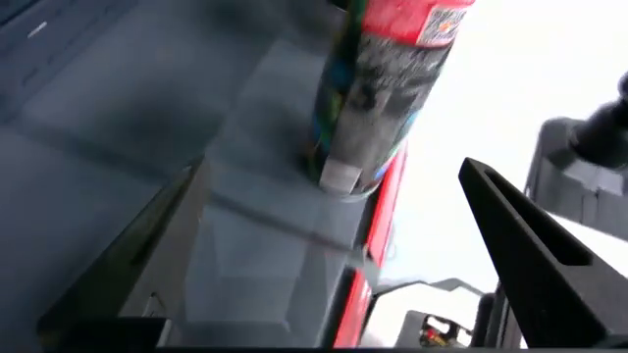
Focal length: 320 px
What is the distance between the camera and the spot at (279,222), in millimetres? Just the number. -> 240
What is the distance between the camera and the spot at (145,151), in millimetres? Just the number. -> 257
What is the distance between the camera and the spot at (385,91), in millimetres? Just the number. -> 161
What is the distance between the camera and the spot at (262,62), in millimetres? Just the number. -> 319
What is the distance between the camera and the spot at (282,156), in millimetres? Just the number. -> 268
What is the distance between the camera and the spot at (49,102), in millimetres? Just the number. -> 268
